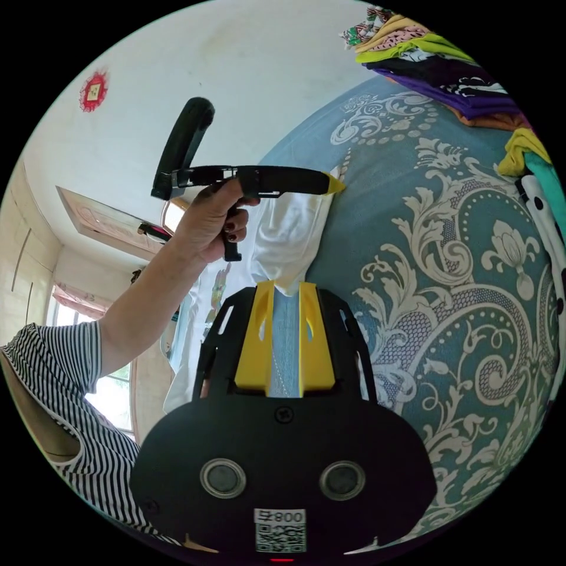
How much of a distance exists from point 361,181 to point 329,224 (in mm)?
91

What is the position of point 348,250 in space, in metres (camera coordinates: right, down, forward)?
(0.084, -0.050, 0.207)

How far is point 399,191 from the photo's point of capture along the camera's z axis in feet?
0.53

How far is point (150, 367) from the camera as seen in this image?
2.88 m

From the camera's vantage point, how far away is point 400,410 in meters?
0.10

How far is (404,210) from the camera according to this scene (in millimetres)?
153

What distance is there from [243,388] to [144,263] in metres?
3.19

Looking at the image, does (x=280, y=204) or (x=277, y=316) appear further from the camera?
(x=280, y=204)

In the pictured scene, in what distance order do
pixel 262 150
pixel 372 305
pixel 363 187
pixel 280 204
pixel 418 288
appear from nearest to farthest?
pixel 418 288
pixel 372 305
pixel 363 187
pixel 280 204
pixel 262 150

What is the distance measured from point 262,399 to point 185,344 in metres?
0.88

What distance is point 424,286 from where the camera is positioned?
12.3cm

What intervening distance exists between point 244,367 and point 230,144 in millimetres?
996

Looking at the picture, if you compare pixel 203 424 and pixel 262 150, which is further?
pixel 262 150

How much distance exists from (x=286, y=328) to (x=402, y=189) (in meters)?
0.26

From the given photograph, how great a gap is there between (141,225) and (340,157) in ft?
6.24

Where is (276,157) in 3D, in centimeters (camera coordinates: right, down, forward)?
(-3.3, -53.6, 55.7)

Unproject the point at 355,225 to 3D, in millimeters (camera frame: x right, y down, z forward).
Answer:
(97, -86, 207)

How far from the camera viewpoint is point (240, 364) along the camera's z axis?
6.5 centimetres

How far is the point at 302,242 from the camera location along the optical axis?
0.930 feet

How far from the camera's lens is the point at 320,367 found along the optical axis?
65 millimetres

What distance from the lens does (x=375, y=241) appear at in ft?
0.58

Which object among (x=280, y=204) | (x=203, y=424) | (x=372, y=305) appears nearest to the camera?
(x=203, y=424)

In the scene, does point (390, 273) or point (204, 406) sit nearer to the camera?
point (204, 406)
